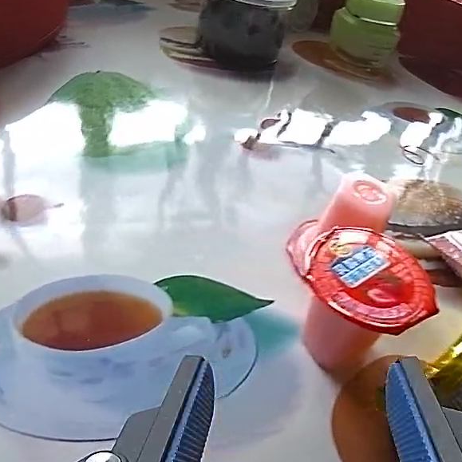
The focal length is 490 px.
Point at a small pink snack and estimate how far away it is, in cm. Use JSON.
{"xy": [368, 287], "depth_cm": 15.9}
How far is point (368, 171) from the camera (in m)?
0.286
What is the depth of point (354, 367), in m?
0.187
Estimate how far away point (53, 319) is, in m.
0.163
